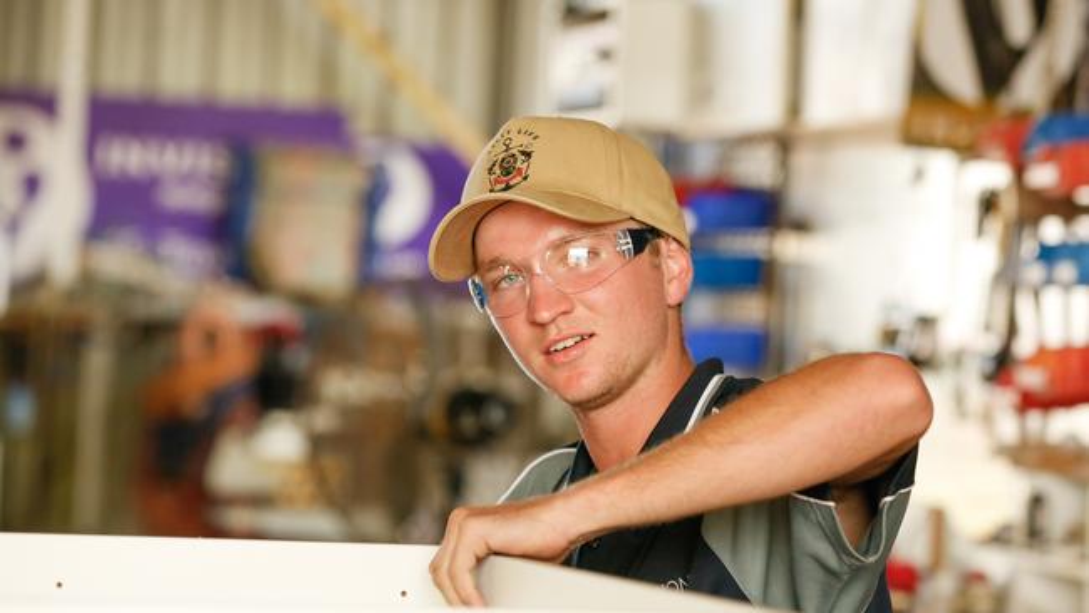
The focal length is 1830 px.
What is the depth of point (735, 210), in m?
7.83
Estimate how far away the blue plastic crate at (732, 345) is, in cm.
789.8
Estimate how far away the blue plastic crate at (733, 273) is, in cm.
782.8
